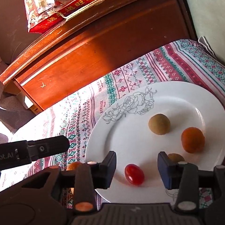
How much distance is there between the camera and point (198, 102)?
22.3 cm

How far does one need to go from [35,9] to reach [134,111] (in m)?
0.494

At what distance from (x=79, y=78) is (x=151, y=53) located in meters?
0.179

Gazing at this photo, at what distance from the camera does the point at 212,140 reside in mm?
174

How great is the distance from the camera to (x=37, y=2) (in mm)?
454

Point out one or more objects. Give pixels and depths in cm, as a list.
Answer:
- small red cherry tomato (134, 174): 18.9 cm
- white rose-printed plate (114, 135): 27.2 cm

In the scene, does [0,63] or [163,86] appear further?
[0,63]

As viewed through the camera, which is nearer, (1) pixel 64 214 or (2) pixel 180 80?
(1) pixel 64 214

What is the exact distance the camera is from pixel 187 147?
0.589 feet

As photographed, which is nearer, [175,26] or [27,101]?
[175,26]

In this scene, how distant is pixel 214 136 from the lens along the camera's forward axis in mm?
176

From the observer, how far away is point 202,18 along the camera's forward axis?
27.1 cm

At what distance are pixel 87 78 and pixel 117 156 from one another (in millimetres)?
235

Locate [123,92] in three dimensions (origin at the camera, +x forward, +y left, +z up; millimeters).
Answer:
(345, -21, 40)

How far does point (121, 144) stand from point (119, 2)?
0.260 meters

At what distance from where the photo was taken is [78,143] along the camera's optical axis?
1.026 feet

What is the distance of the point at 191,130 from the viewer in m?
0.180

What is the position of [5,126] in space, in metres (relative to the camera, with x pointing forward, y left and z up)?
(0.572, 0.407, -0.051)
